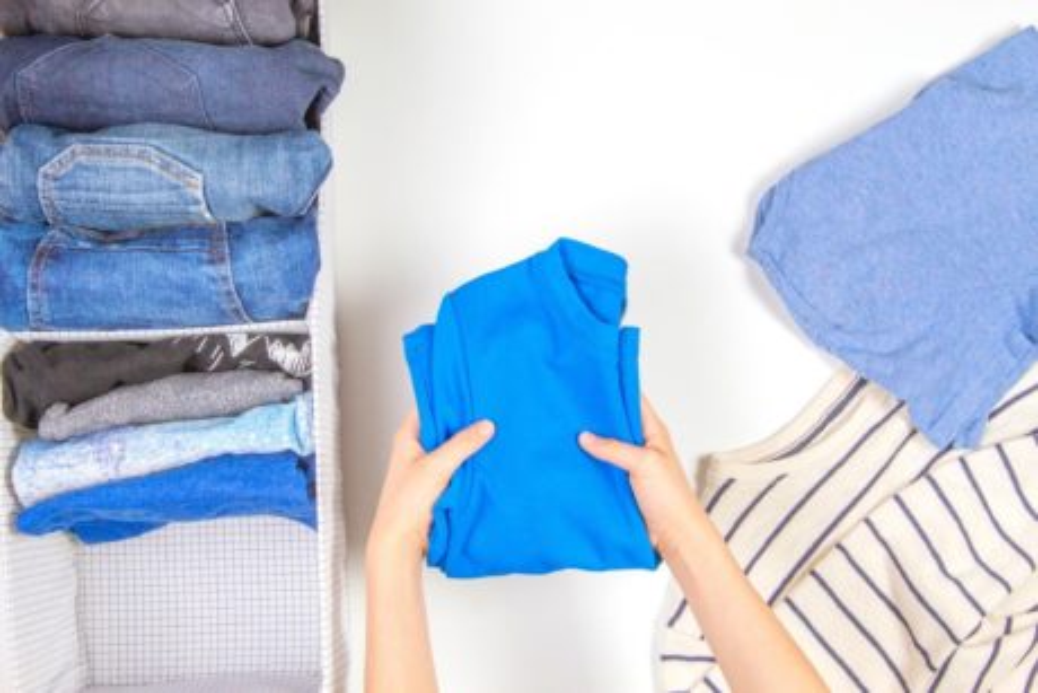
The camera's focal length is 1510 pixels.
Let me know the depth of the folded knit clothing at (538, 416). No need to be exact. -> about 1.2 metres
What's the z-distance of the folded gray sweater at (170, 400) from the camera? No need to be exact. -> about 1.3 metres
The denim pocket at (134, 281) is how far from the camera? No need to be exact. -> about 1.2 metres
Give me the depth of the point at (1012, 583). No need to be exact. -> about 1.4 metres
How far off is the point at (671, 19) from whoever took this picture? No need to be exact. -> about 1.4 metres
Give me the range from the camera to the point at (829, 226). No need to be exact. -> about 1.4 metres
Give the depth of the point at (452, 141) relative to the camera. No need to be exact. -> about 1.4 metres
